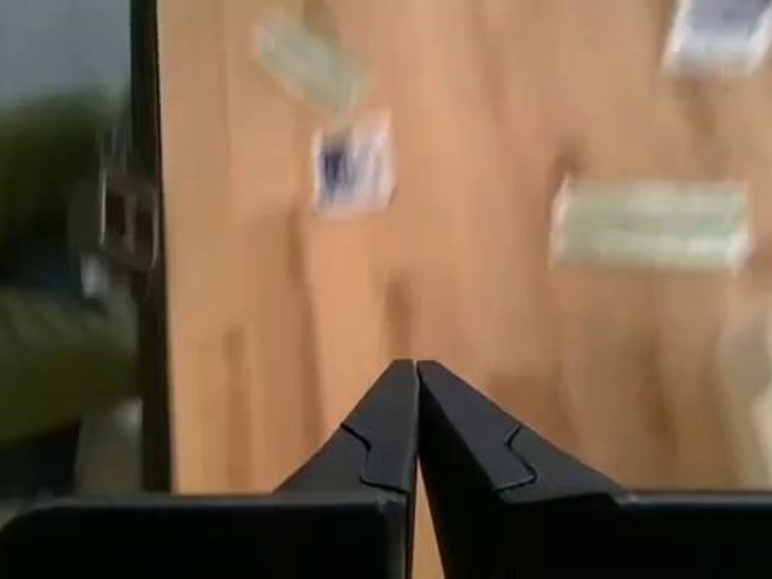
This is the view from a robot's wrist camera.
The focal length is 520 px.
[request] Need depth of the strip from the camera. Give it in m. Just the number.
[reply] 0.267
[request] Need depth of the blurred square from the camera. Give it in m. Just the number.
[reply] 0.314
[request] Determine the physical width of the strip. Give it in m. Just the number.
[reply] 0.046
